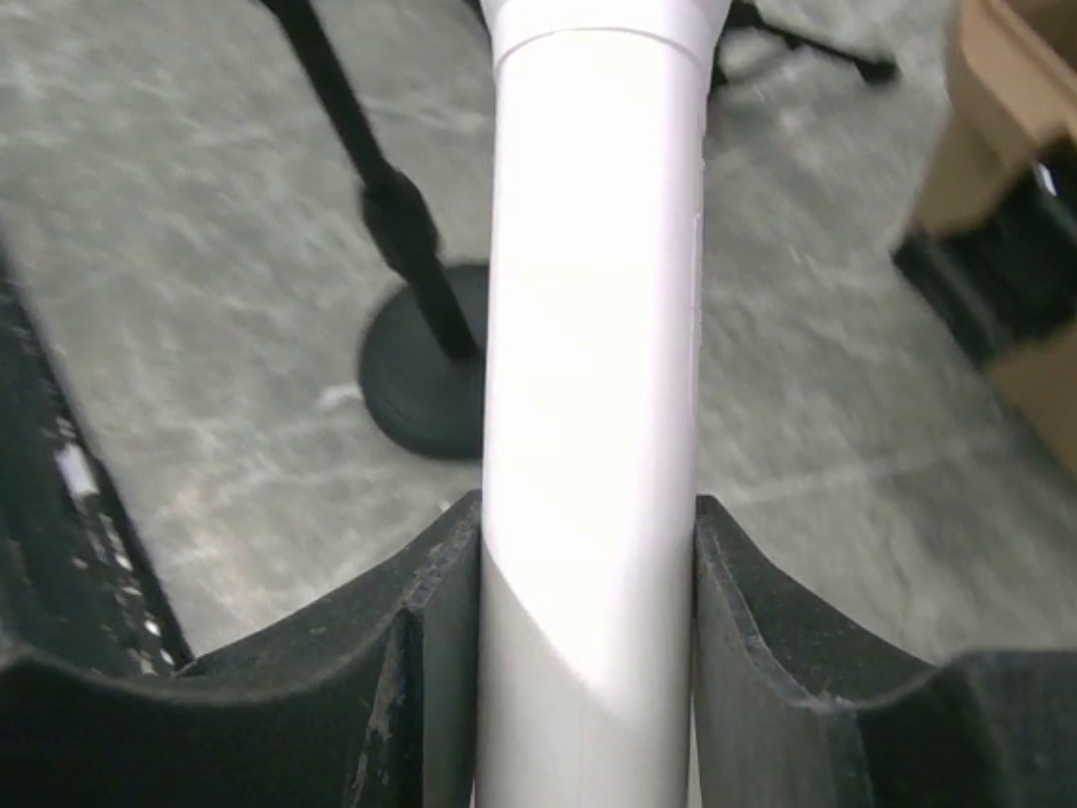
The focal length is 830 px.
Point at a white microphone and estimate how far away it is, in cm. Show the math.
Pixel: (605, 18)
Edge pixels: (487, 409), (694, 409)
Size in pixels = 694 - 487 = 207 px
True size ≈ 3.0 cm
Distance = focal length × true size / size in pixels = 830 × 3.0 / 207 = 12.0 cm
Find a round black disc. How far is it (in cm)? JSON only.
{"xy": [420, 389], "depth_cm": 41.7}
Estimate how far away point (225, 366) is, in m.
0.44
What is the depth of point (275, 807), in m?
0.06
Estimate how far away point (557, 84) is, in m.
0.12
